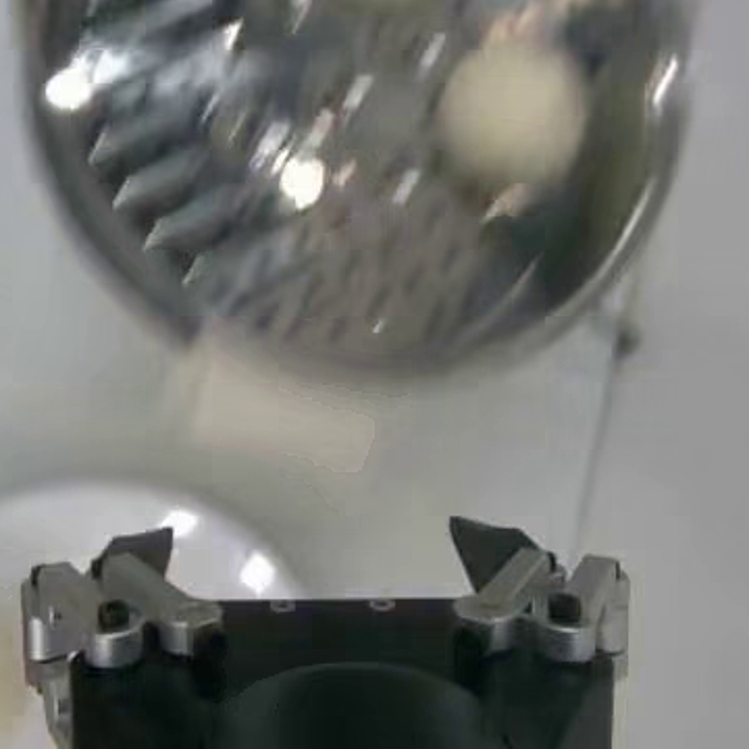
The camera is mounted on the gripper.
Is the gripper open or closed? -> The gripper is open.
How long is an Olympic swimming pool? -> 50 metres
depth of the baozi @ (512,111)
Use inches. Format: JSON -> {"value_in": 13.4}
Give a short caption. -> A robot gripper faces a shiny round metal container with a pale round item inside.
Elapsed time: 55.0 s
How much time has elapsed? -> 55.0 seconds
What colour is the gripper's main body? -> The gripper's main body is black.
